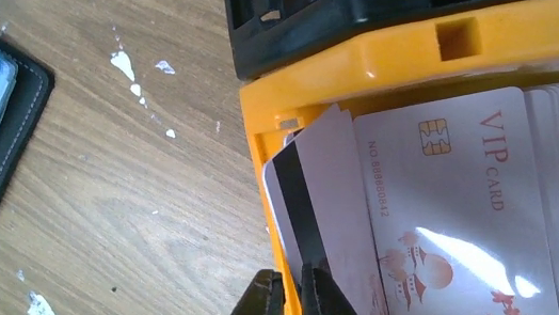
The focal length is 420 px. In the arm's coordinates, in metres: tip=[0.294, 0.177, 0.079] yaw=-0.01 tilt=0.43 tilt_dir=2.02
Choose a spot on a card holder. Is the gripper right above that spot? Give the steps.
Card holder: pixel (34, 84)
Where the gripper would land: (327, 219)
Gap right in the picture ≈ -0.125 m
Gap up in the picture ≈ 0.055 m
Picture right, in the arm's axes = (cos(yaw), sin(yaw)) = (cos(-0.01), sin(-0.01)) = (1.000, -0.010)
Picture up, in the arm's axes = (-sin(yaw), cos(yaw)) = (0.010, 1.000)
Move = gap right × picture right + gap up × picture up = -0.125 × (1.000, -0.010) + 0.055 × (0.010, 1.000) = (-0.124, 0.056) m
Target = tip + move = (0.294, 0.177) + (-0.124, 0.056) = (0.170, 0.233) m
Length of the move = √((-0.124)² + 0.056²) = 0.136 m
Lined up (within 0.02 m)? 0.136 ≥ 0.02, so no
